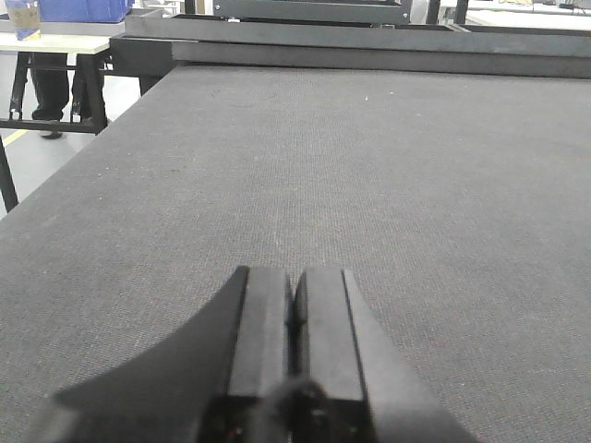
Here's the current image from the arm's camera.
Going straight from the surface at x=399, y=67 to the surface at x=557, y=237 covers 0.642m.
The surface at x=373, y=259 is at a depth of 0.351m.
Seen from the camera, of the surface at x=399, y=67 and the surface at x=567, y=288 the further one is the surface at x=399, y=67.
From the viewpoint of this photo, the surface at x=295, y=389 is 0.073m away.
Relative to the camera, the surface at x=115, y=206 sits at a depth of 0.418m.
When the surface at x=361, y=180 and the surface at x=557, y=237 are compared by distance to the camera, the closer is the surface at x=557, y=237.
distance from the surface at x=361, y=180 to the surface at x=567, y=288 is roughly 0.213m
